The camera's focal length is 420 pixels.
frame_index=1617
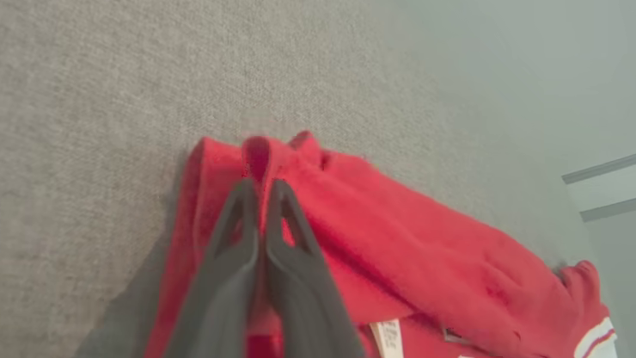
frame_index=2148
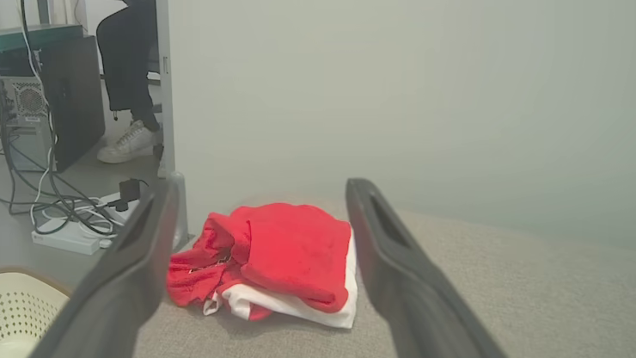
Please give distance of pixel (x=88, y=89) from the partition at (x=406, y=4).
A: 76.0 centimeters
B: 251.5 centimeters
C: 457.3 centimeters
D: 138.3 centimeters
D
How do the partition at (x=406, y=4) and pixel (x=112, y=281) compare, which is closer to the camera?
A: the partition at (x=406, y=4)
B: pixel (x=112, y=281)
B
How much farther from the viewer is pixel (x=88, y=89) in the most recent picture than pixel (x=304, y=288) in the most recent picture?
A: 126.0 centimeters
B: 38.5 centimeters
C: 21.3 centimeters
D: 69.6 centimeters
A
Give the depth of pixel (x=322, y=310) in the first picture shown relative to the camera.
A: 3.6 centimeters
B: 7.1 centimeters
B
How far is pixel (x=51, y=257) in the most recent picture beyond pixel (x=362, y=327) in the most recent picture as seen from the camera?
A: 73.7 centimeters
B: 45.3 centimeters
A
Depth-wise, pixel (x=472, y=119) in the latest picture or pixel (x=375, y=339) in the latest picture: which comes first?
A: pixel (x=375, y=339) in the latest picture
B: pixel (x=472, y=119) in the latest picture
A
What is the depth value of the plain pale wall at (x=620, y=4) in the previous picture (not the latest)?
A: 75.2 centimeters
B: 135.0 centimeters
A
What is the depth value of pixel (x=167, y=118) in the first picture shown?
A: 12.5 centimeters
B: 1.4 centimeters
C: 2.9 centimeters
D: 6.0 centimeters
A
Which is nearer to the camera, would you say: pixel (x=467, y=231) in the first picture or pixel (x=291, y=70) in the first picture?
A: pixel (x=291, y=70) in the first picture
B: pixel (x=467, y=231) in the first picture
A
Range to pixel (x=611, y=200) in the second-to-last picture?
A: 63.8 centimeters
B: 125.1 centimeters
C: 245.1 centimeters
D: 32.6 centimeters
B
